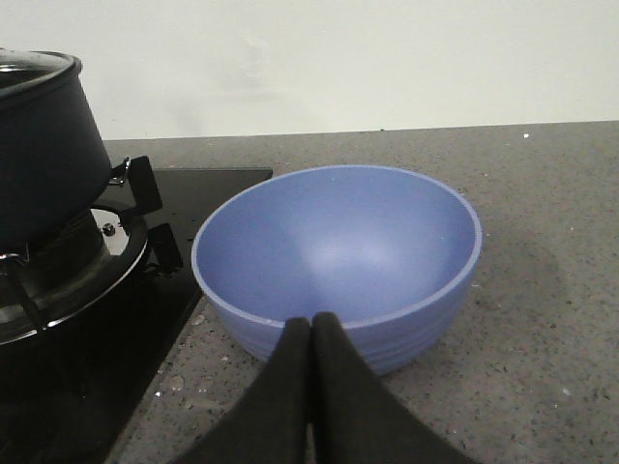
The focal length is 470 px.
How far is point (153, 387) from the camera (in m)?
0.266
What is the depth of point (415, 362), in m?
0.258
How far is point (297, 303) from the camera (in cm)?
29.5
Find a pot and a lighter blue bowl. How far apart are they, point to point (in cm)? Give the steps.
Pot: at (54, 161), depth: about 28.7 cm
Lighter blue bowl: at (374, 246), depth: about 31.6 cm
Gap across the image: about 20.3 cm
Depth gap = 31.6 - 28.7 = 2.9 cm
Straight-line distance = sqrt(gap across the image^2 + depth gap^2) = sqrt(20.3^2 + 2.9^2) = 20.5 cm
